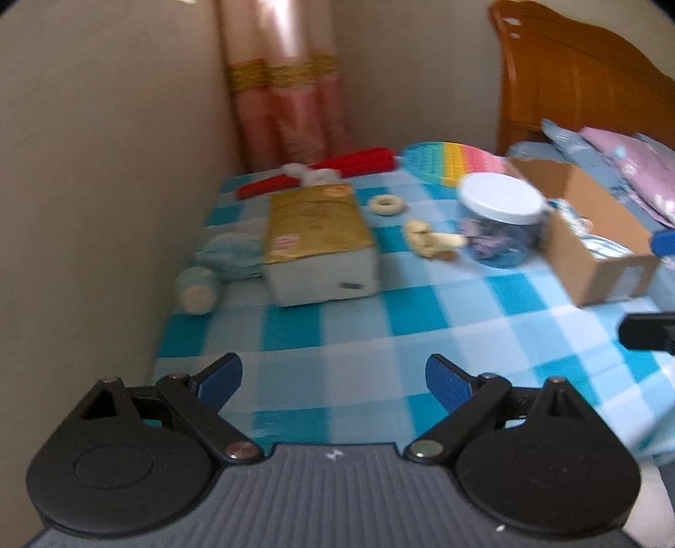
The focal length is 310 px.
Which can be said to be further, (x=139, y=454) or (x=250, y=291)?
(x=250, y=291)

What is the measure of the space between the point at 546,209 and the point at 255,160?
60.4 cm

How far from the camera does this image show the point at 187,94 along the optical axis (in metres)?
0.367

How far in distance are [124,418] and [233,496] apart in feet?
0.129

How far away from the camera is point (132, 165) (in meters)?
0.245

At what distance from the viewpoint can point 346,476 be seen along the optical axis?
0.053 meters

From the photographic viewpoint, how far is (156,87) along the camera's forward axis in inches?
10.77

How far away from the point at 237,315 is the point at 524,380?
265mm

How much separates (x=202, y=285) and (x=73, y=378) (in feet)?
0.495

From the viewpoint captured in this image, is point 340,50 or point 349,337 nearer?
point 349,337

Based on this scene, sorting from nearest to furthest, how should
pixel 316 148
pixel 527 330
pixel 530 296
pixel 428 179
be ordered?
pixel 527 330
pixel 530 296
pixel 428 179
pixel 316 148

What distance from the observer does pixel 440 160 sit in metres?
0.515

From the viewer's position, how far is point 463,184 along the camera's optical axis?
1.021 feet

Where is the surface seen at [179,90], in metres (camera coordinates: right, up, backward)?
(-0.215, 0.267, -0.337)

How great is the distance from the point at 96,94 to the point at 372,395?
33.7cm

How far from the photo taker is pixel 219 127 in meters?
0.514

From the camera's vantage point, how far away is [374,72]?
0.984 metres

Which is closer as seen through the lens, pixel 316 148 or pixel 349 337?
pixel 349 337

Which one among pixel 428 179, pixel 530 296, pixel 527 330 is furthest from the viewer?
pixel 428 179

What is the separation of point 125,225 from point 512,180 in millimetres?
412

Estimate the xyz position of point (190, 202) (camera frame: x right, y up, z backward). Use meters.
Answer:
(-0.196, 0.111, -0.389)

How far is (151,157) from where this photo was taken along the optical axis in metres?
0.282

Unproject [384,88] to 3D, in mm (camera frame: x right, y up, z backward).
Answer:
(188, 744, -1029)
